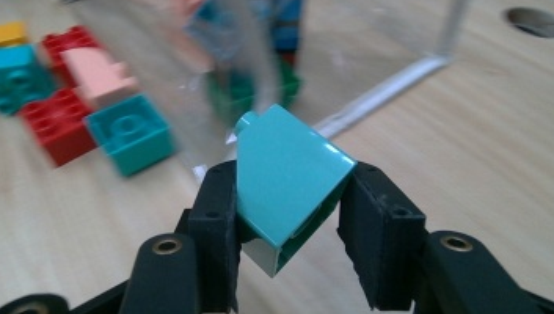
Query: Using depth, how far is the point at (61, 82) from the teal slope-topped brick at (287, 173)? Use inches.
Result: 7.9 in
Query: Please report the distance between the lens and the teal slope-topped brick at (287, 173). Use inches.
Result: 3.0 in
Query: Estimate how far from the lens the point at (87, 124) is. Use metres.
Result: 0.172 m
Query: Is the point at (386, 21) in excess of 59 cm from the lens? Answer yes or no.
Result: no
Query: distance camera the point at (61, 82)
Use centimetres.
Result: 21.2 cm
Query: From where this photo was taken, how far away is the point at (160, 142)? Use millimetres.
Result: 171 mm
